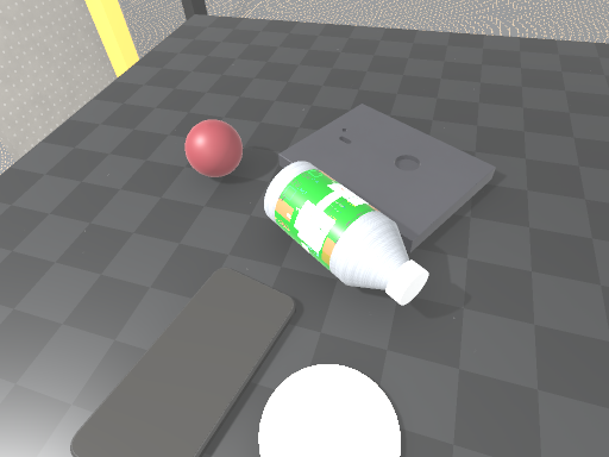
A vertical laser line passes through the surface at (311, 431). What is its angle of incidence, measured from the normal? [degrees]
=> 0 degrees
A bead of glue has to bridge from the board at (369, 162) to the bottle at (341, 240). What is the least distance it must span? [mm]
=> 11 millimeters
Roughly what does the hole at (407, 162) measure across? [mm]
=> 25 millimeters
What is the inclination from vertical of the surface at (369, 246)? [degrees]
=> 51 degrees
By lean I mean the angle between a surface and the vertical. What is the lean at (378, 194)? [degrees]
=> 90 degrees
